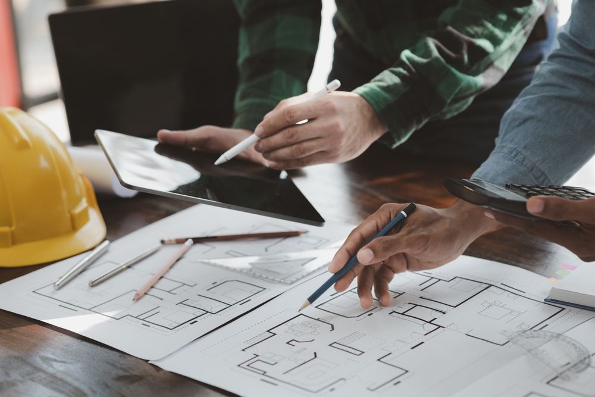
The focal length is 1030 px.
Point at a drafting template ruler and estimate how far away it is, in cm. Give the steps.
Pixel: (553, 351)
Edge pixels: (503, 331), (588, 366)
Size in pixels = sqrt((588 - 503)^2 + (366 - 331)^2) = 92 px
Physical size ≈ 8.3 cm
Depth = focal length * physical size / size in pixels = 1030 * 8.3 / 92 = 92.9 cm
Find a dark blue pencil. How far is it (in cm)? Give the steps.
Pixel: (355, 257)
Edge pixels: (298, 310), (415, 203)
Size in pixels = sqrt((415 - 298)^2 + (310 - 203)^2) = 159 px
Physical size ≈ 15.5 cm
Depth = focal length * physical size / size in pixels = 1030 * 15.5 / 159 = 100.4 cm
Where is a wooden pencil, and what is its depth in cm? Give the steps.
Pixel: (235, 236)
Edge pixels: (161, 241), (305, 231)
Size in pixels = sqrt((305 - 161)^2 + (241 - 231)^2) = 144 px
Physical size ≈ 16.8 cm
Depth = focal length * physical size / size in pixels = 1030 * 16.8 / 144 = 120.2 cm
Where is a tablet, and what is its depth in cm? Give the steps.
Pixel: (204, 178)
Edge pixels: (97, 140), (323, 221)
Size in pixels = sqrt((323 - 97)^2 + (221 - 140)^2) = 240 px
Physical size ≈ 27.1 cm
Depth = focal length * physical size / size in pixels = 1030 * 27.1 / 240 = 116.3 cm
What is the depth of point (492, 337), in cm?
95.3
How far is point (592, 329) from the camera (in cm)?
95.8
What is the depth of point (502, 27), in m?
1.28
